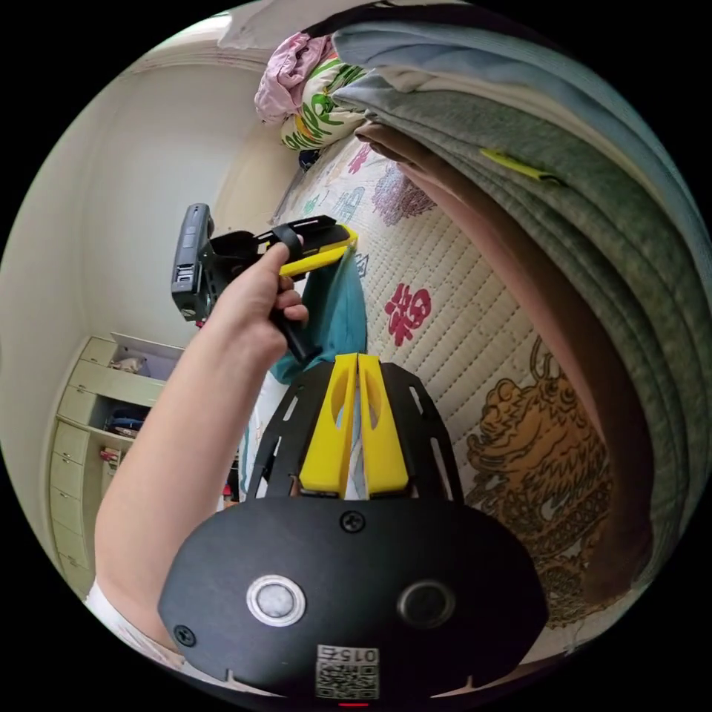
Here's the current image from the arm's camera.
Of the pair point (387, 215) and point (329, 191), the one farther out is point (329, 191).
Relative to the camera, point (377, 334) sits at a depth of 20.6 cm.
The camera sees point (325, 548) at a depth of 3.8 cm.
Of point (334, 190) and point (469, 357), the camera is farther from point (334, 190).
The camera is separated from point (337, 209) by 38.8 cm.
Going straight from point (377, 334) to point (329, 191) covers 54.9 cm.
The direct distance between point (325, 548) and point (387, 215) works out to 30.8 cm.
